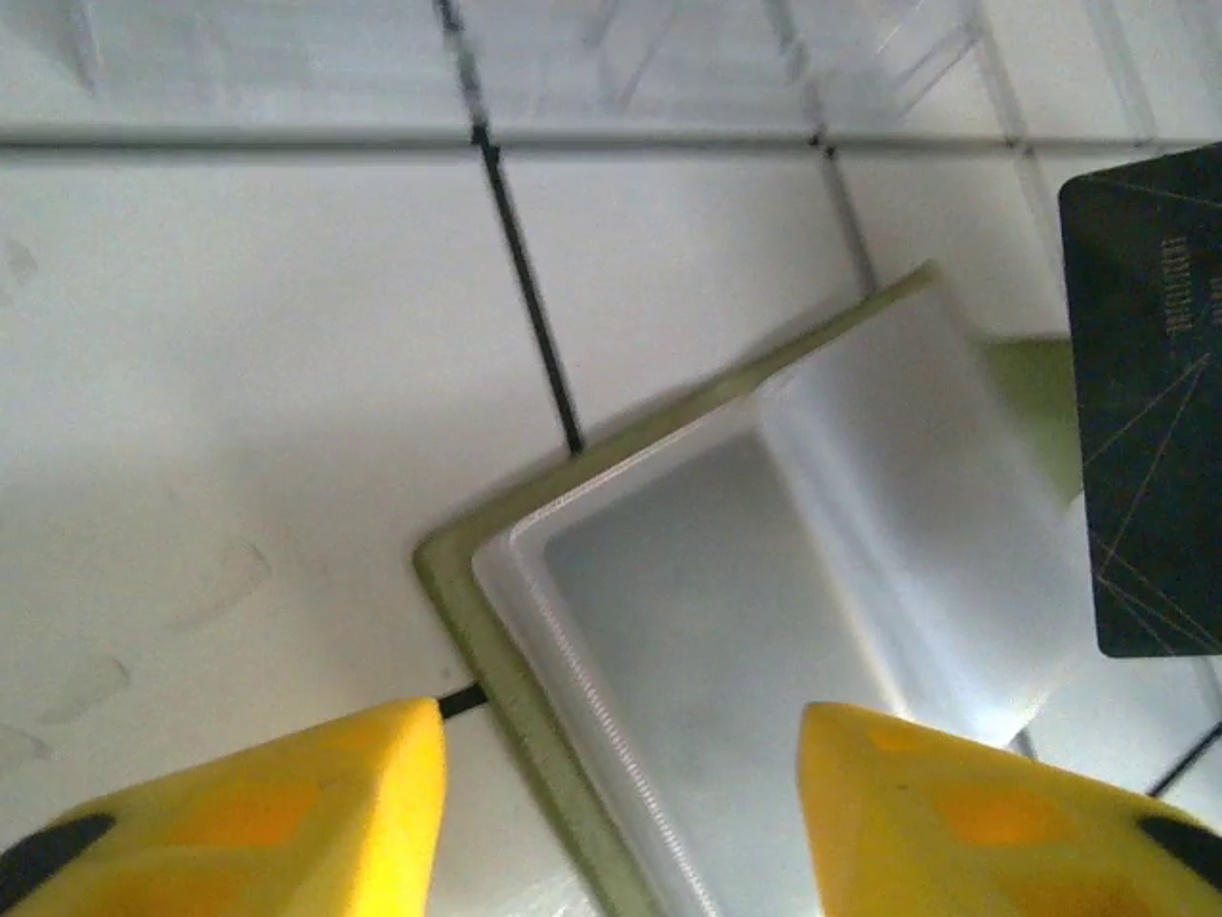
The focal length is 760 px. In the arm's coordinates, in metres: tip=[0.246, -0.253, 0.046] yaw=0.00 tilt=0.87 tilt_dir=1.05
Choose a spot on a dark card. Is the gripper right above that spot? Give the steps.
Dark card: at (1138, 224)
Where the gripper would land: (505, 719)
Gap right in the picture ≈ 0.076 m
Gap up in the picture ≈ 0.077 m
Picture right, in the arm's axes = (cos(yaw), sin(yaw)) = (cos(0.00), sin(0.00)) = (1.000, 0.000)
Picture up, in the arm's axes = (-sin(yaw), cos(yaw)) = (0.000, 1.000)
Move = gap right * picture right + gap up * picture up = 0.076 * (1.000, 0.000) + 0.077 * (0.000, 1.000) = (0.076, 0.077) m
New position = tip + move = (0.246, -0.253) + (0.076, 0.077) = (0.322, -0.176) m
Length of the move = sqrt(0.076^2 + 0.077^2) = 0.108 m
Lined up (within 0.02 m)? 0.108 >= 0.02, so no
